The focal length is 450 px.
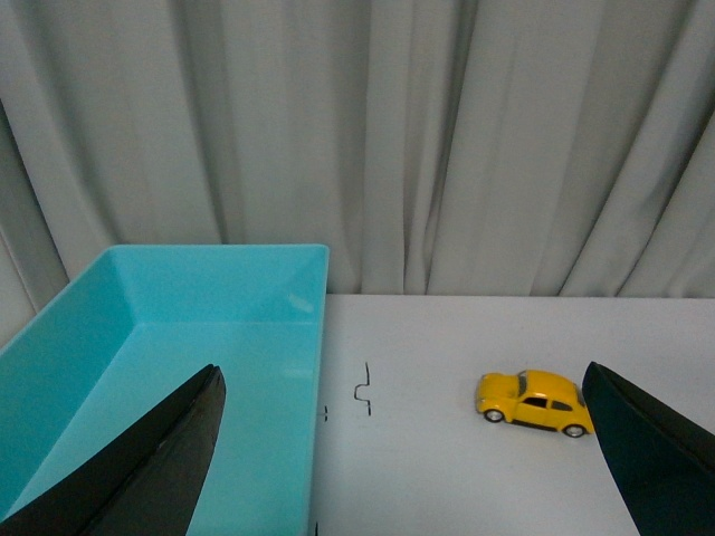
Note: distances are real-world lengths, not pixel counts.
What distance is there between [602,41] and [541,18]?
7.5cm

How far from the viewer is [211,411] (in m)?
0.092

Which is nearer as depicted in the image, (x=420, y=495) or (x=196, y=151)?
(x=420, y=495)

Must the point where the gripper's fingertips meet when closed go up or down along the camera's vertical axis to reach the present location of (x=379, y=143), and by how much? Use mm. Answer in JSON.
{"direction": "up", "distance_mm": 155}

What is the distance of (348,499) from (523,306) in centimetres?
34.1

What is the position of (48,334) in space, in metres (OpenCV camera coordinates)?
(-0.268, 0.052, 0.384)

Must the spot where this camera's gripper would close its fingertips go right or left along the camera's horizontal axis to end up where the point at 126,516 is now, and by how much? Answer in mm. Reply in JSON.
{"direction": "left", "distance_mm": 43}

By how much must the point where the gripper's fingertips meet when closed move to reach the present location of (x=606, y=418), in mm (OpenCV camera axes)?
(44, 9, -9)

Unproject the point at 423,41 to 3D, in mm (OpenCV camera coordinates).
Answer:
(62, -216, 412)

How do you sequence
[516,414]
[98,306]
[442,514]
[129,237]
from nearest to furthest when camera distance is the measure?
[442,514]
[516,414]
[98,306]
[129,237]

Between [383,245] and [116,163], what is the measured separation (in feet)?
1.018

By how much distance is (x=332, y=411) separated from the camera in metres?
0.414

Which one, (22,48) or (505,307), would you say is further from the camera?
(505,307)

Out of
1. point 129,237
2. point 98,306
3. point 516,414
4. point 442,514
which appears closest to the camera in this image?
point 442,514

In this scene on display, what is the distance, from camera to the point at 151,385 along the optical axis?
0.439 m

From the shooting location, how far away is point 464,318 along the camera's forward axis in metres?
0.540

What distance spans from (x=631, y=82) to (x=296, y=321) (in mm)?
432

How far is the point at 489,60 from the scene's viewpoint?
411 mm

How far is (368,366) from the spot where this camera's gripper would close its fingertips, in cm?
37.3

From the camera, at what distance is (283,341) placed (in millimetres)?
497

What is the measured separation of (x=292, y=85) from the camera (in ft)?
1.423

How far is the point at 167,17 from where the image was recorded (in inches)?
15.53

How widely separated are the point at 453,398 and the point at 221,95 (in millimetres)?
380

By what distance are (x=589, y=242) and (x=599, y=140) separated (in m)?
0.124

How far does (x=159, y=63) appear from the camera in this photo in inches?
16.37

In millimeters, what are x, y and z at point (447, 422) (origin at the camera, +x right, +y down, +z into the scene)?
(82, 135, 405)
